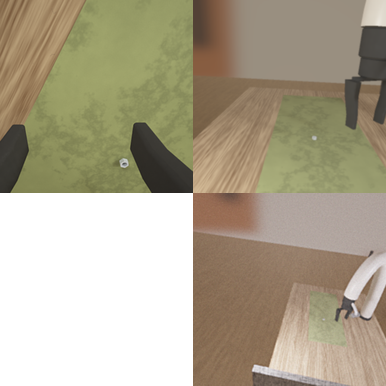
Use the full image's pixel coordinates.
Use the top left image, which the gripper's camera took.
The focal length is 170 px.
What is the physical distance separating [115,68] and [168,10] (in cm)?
6.4

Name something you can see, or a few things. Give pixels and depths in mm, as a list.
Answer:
- nut (124, 164): 214 mm

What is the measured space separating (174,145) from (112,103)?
100 mm

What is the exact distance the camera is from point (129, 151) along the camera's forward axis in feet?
0.684

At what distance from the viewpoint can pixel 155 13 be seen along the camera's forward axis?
0.487ft

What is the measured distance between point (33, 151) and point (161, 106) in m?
0.152

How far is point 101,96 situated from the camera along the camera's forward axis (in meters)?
0.173

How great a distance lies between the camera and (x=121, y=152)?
208 mm

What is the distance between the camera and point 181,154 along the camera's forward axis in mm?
221

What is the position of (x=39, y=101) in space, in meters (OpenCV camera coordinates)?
(-0.059, 0.006, 0.165)

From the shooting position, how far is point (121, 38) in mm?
152

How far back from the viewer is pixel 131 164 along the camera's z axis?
218 millimetres

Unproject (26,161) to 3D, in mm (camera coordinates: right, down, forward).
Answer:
(-85, 79, 194)

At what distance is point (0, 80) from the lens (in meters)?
0.151

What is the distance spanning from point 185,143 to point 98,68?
0.143 metres
